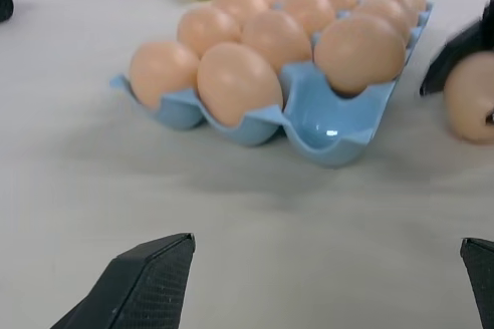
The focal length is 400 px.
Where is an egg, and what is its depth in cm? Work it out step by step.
Pixel: (237, 81)
Edges: (199, 96), (271, 67)
Size in the image = sqrt((271 - 199)^2 + (96 - 67)^2) = 78 px
Actual size ≈ 4.0 cm
Depth = focal length * actual size / size in the image = 400 * 4.0 / 78 = 20.5 cm
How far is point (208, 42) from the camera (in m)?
0.219
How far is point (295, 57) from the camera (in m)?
0.219
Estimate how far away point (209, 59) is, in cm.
19.8
